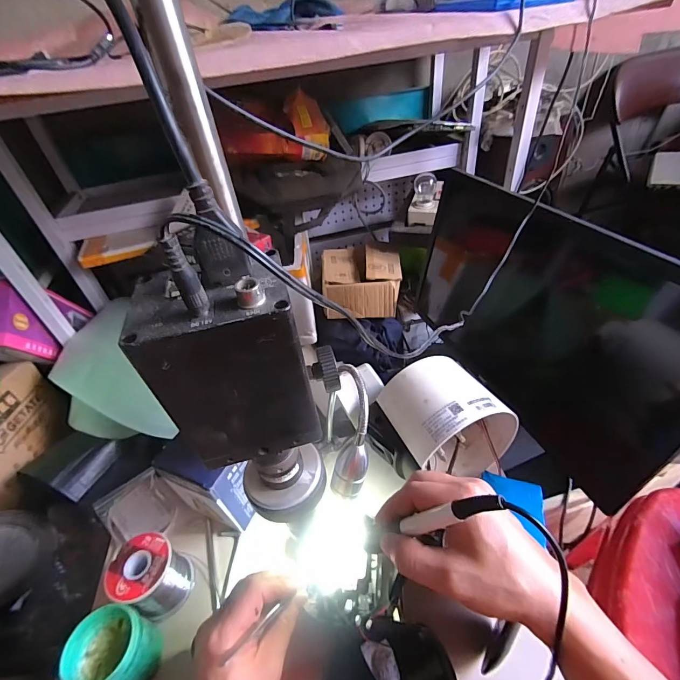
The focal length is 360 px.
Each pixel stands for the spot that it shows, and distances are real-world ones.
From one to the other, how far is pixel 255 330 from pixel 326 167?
2.870 feet

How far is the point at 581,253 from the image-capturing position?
1368mm

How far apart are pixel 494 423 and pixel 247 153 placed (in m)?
0.79

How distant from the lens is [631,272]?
4.166 feet

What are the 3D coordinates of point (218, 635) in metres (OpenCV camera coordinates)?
(-0.096, 0.233, 0.287)

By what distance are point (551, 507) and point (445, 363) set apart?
1.158 ft

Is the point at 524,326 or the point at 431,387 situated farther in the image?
the point at 524,326

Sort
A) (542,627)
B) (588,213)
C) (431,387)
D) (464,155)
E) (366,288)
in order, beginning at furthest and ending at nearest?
(588,213), (464,155), (366,288), (431,387), (542,627)

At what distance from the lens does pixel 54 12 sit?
34.86 inches

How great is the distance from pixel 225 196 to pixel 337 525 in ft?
1.32

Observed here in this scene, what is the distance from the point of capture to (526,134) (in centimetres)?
83.9

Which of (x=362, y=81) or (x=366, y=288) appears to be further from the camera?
(x=362, y=81)

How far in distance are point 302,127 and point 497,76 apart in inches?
26.56

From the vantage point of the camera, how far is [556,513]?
1.879 ft

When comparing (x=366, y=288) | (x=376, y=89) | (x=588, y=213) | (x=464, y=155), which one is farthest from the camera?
(x=588, y=213)

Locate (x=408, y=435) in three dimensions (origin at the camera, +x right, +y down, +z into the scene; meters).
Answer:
(0.075, 0.103, 0.396)

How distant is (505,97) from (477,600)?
1270 mm

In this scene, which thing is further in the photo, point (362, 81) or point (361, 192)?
point (361, 192)

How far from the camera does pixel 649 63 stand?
1.28 m

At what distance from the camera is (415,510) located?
0.28m

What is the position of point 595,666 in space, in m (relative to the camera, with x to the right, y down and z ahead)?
(0.153, 0.196, 0.218)

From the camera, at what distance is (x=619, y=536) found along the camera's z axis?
1.471ft

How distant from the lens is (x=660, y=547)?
41.2 centimetres
